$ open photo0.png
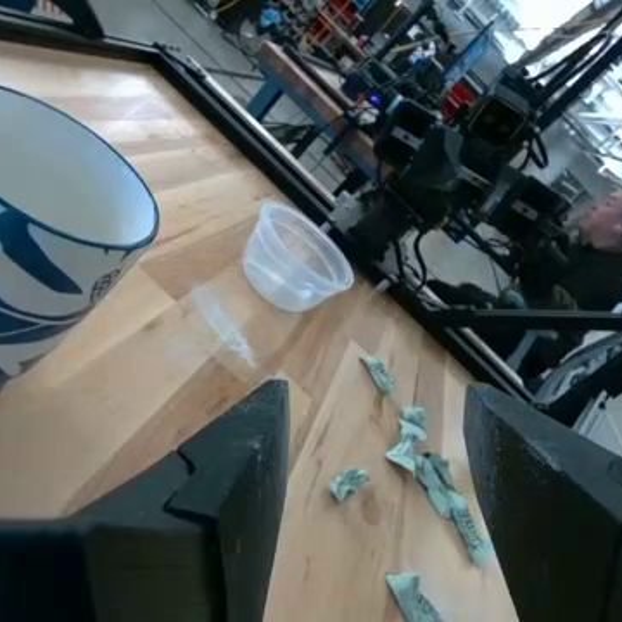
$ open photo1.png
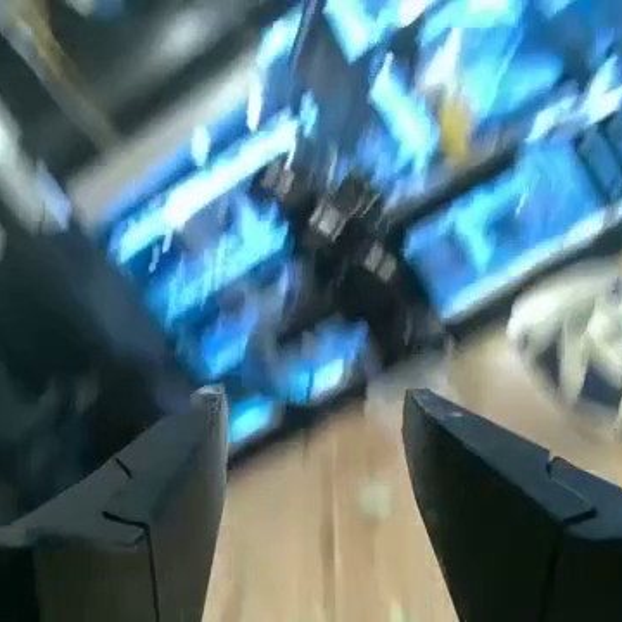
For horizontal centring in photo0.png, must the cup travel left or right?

right

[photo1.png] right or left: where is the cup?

right

